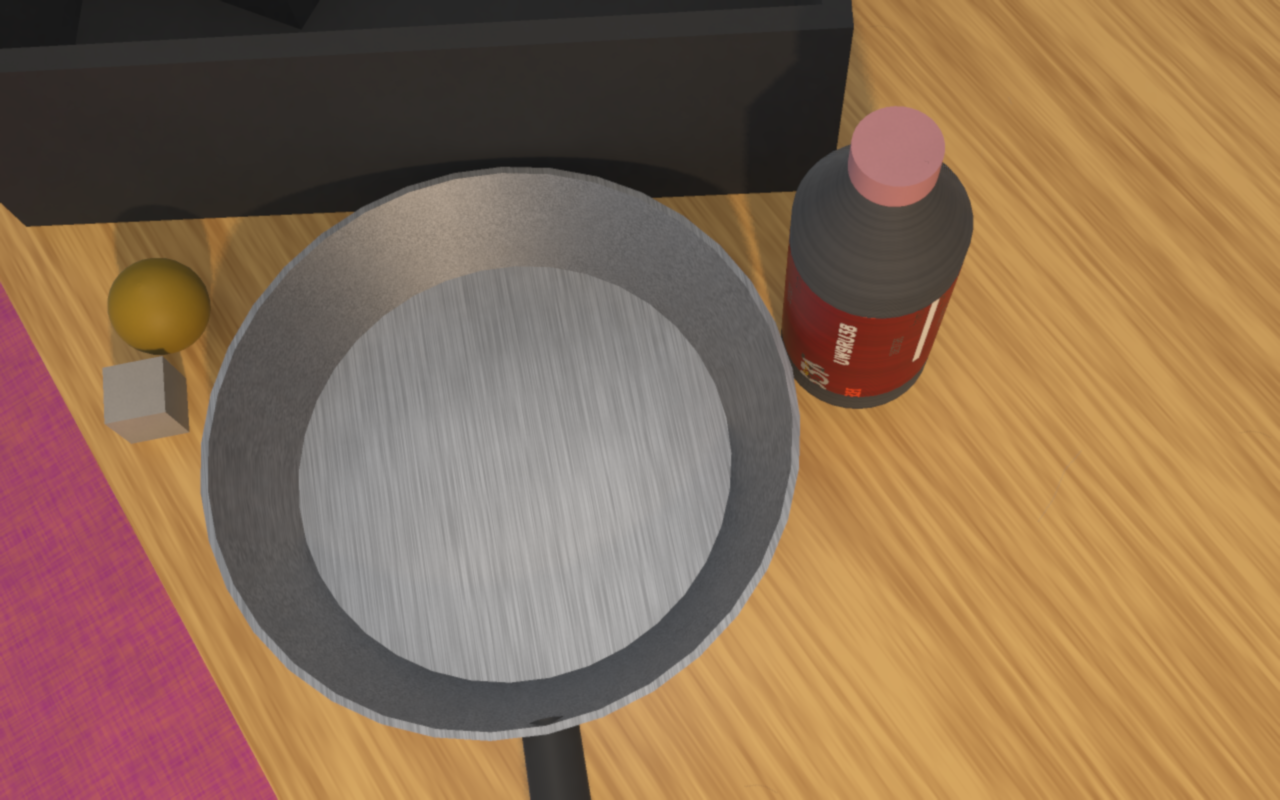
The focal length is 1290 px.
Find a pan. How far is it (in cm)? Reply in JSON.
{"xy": [501, 458], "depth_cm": 55.3}
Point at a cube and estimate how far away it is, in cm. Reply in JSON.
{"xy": [145, 400], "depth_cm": 54.9}
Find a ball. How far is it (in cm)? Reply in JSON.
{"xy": [158, 306], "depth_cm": 55.0}
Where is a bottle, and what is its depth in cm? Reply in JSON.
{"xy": [873, 260], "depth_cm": 44.2}
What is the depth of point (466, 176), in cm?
55.5
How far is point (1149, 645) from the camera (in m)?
0.511
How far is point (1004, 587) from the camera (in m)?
0.523
